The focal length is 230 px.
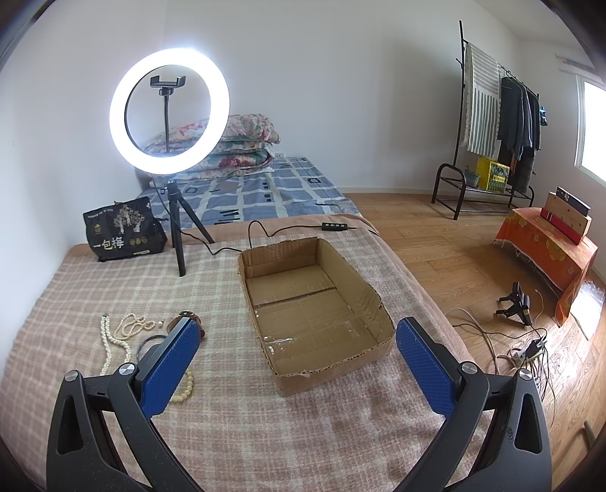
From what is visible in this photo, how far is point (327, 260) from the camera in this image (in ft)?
1.445

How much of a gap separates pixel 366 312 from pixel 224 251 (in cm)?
34.6

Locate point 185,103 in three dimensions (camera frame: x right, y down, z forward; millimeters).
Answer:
(-762, -998, 1203)

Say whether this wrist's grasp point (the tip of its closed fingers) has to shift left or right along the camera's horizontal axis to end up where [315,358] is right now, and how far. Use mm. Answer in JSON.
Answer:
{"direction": "right", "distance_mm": 23}

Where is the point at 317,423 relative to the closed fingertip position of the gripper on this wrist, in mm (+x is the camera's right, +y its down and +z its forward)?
(22, 168, 92)

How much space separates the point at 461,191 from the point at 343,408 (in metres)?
1.710

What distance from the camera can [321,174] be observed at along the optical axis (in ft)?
3.811

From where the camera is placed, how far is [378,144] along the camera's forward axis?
1.608 metres

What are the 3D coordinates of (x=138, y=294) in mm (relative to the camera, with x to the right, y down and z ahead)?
(-329, 89, 392)

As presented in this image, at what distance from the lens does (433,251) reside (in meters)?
1.123

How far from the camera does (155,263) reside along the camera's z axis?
48.4 centimetres

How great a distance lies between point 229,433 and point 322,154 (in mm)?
1710

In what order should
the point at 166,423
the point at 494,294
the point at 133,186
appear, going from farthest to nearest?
the point at 133,186 → the point at 494,294 → the point at 166,423

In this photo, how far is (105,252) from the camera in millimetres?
471

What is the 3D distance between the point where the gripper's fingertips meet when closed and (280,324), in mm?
234

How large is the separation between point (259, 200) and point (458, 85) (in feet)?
6.902

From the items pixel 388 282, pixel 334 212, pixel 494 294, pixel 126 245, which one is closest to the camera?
pixel 388 282

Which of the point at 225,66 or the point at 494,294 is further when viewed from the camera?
the point at 225,66

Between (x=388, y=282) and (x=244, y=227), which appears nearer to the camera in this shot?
(x=388, y=282)

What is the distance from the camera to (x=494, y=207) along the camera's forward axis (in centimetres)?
175.9

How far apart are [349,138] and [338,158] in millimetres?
177

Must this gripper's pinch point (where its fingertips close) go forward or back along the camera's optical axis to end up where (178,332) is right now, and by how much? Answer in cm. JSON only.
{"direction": "back", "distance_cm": 4.1}

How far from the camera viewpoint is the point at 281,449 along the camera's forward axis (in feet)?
0.628

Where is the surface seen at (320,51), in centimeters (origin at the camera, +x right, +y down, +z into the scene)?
(15.7, -137.8, 115.8)

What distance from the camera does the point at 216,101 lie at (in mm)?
330

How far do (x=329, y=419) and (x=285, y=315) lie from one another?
18.1 cm

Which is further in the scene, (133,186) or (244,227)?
(133,186)
